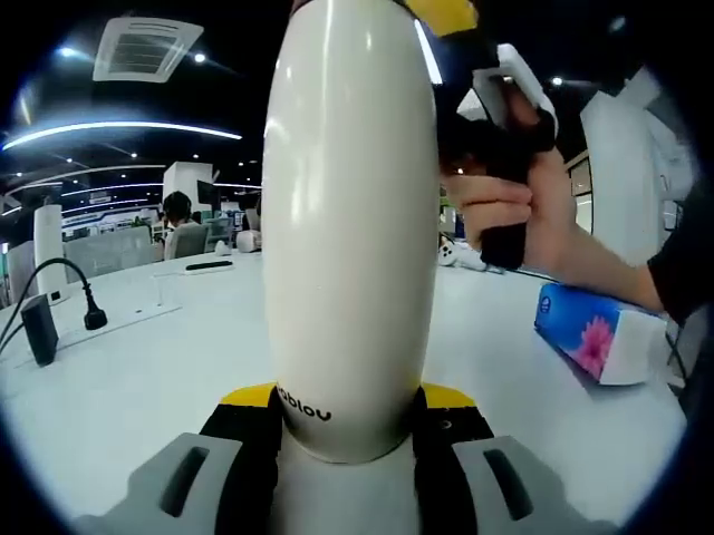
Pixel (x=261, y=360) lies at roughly 6.2 inches from the camera.
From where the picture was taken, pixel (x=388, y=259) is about 2.5 inches away.
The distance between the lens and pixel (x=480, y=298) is 12.6 inches.
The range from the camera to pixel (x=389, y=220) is 2.5 inches.
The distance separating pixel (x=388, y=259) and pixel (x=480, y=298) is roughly 12.2 inches.
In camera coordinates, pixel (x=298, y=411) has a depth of 2.9 inches.
